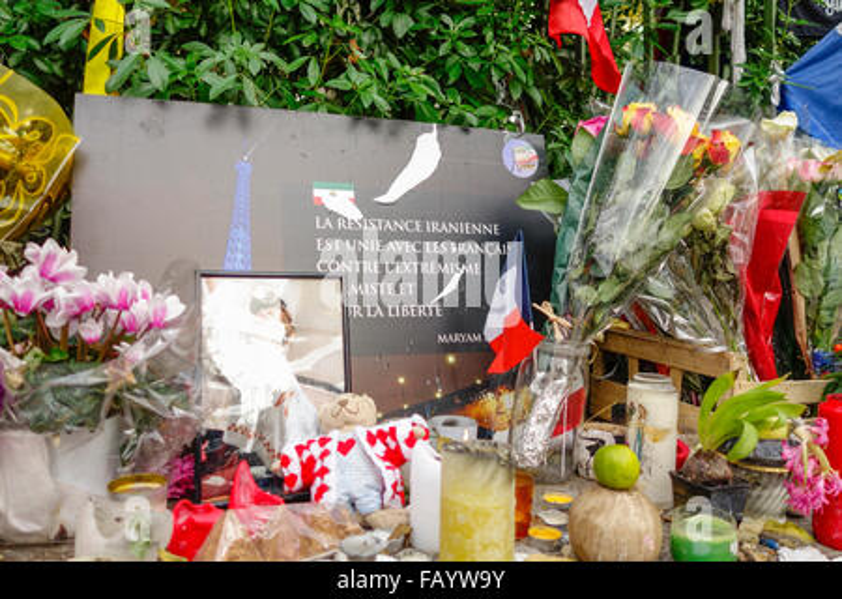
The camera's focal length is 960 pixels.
1. What's the z-distance of the point at column 90, row 137 from the camera, in centimetres? Leave out the unit.
122
2. What is the depth value of the candle @ column 653, row 435, in centimetres? Leave out the unit.
116
3. how far away is the bouquet of flowers @ column 629, row 214 from the camera in this shot
[centimetres] Leave out the unit.
122
